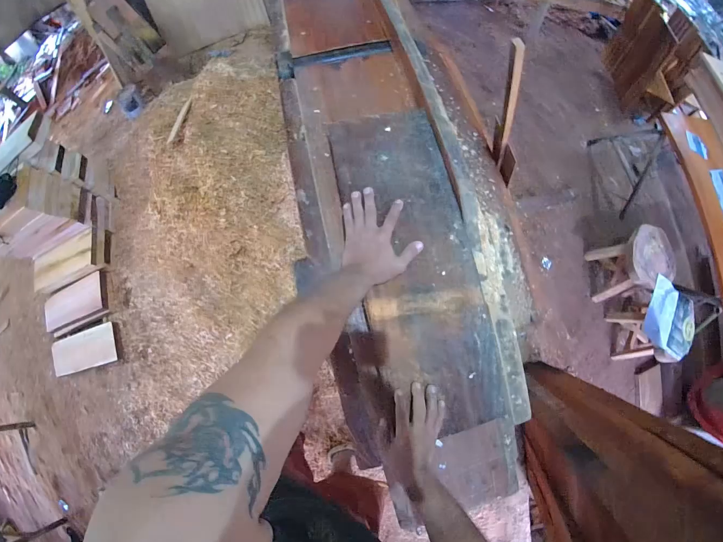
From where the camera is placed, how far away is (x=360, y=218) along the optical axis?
619 mm

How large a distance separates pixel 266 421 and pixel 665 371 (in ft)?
8.633

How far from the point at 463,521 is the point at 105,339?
172.5 centimetres

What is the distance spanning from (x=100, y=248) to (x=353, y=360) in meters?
1.566

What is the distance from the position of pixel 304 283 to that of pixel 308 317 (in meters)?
0.297

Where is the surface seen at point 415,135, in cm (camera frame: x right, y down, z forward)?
(11.6, -29.4, 67.5)

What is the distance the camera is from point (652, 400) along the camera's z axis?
1.628 metres

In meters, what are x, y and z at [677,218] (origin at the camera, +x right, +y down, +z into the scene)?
(2.818, -0.483, 1.940)

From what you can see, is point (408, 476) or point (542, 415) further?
point (542, 415)

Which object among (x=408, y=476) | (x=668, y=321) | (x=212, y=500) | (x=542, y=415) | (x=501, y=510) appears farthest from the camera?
(x=668, y=321)

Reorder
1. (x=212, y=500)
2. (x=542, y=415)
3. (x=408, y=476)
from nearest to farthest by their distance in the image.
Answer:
(x=212, y=500), (x=408, y=476), (x=542, y=415)

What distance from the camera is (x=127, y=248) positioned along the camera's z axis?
1.519m

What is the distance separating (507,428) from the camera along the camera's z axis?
2.028 feet

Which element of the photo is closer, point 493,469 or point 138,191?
point 493,469

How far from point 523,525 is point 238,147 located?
6.905 ft

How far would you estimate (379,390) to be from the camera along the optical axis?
0.641 m

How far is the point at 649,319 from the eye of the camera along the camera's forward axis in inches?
51.19

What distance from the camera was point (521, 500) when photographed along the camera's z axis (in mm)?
1114

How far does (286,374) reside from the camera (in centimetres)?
30.3

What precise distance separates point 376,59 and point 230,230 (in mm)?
875

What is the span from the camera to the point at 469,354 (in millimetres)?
588

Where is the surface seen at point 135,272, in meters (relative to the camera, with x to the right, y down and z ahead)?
(-1.167, 0.002, 1.437)

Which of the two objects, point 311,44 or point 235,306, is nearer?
point 311,44
